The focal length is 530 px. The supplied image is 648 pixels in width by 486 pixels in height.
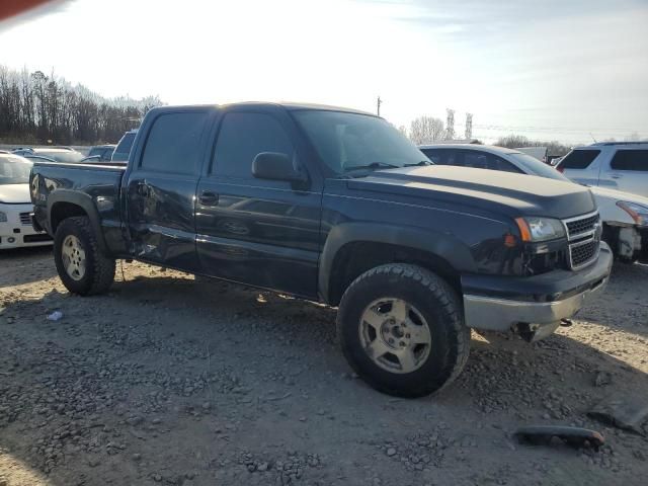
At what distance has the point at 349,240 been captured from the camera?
3615mm

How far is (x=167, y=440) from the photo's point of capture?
9.82ft

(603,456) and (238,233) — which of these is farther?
(238,233)

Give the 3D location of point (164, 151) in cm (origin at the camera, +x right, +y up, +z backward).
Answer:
(-149, 85, -499)

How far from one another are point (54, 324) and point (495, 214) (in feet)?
13.1

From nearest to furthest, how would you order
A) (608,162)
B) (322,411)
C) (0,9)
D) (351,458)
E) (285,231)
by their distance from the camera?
(0,9) < (351,458) < (322,411) < (285,231) < (608,162)

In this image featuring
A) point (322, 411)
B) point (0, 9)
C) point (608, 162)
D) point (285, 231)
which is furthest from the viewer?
point (608, 162)

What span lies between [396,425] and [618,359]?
2.18 metres

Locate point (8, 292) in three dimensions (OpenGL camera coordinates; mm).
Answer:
(-3537, -551, -5996)

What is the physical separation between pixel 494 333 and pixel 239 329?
88.7 inches

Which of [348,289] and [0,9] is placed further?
[348,289]

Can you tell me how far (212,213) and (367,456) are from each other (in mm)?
2381

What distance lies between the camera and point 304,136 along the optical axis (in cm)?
404

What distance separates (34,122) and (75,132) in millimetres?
3347

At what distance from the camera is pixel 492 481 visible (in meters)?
2.67

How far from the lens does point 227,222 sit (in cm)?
433

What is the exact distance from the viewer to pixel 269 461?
2824 millimetres

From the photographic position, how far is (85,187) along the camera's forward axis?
5.54 m

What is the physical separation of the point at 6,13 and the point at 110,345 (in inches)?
134

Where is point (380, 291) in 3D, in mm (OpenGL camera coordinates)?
(367, -314, -3488)

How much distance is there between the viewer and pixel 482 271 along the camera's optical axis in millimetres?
3199

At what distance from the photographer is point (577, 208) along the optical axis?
3598 mm
